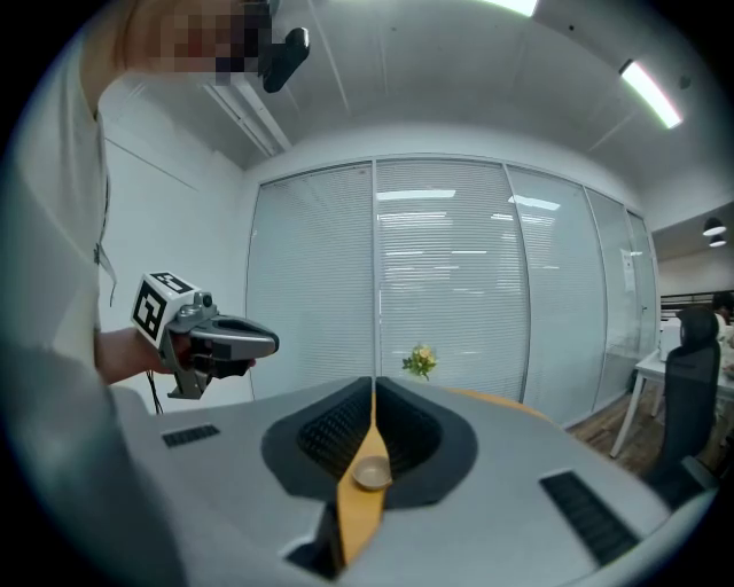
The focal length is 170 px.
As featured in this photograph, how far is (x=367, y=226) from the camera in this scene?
1156 millimetres

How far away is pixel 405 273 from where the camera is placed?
1.11m

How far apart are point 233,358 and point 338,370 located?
106.6cm

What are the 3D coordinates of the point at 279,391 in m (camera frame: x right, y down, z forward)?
(-0.749, 0.791, 1.160)

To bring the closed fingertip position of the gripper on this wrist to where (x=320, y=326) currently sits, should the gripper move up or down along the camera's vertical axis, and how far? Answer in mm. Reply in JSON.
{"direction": "down", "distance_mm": 184}

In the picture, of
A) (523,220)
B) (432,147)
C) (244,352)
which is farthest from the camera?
(432,147)

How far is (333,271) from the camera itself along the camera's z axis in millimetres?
1164

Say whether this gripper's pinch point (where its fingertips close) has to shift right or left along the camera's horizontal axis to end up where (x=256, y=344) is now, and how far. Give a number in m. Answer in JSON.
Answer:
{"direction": "left", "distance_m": 0.132}

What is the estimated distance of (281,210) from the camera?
125.6 centimetres

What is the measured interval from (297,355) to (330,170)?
148.5 centimetres

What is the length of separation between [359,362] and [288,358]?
545 mm

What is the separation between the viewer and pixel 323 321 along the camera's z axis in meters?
1.15

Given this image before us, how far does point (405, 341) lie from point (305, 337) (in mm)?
692

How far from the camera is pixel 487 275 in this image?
1.04 metres

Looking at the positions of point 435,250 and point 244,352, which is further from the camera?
point 435,250

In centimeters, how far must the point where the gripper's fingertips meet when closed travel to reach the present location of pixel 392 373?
109.3

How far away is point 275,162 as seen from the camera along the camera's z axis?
1302mm

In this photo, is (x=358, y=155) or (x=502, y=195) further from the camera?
(x=358, y=155)

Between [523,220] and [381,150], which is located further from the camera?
[381,150]

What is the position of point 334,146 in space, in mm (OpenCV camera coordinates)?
(-345, -1279, 1230)

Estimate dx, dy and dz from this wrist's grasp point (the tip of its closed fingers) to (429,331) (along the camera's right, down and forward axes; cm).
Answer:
(36.6, 20.4, 96.0)

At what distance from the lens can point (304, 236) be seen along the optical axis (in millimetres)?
1210

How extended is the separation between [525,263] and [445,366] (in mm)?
940

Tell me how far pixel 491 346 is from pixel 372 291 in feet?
2.93

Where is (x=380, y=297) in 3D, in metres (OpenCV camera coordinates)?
(0.042, 0.036, 1.114)

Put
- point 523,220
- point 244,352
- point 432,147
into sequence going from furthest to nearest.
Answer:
point 432,147
point 523,220
point 244,352

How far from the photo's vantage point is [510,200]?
3.411ft
